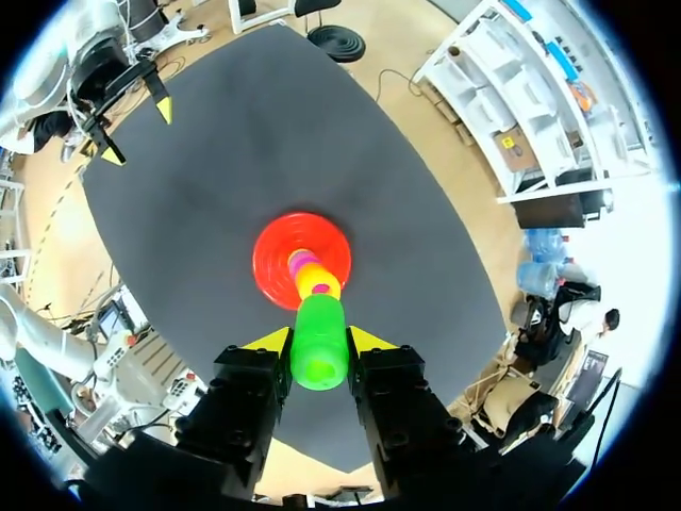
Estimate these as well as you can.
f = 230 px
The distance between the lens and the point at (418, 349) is 44.2 cm.
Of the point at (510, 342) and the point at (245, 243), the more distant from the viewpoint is the point at (510, 342).
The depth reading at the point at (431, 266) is 43.9 cm.
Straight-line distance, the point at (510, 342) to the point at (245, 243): 217.4 cm.
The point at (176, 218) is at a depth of 35.6 cm.
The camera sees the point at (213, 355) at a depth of 37.5 cm.
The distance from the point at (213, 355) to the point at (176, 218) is 27.8 cm.
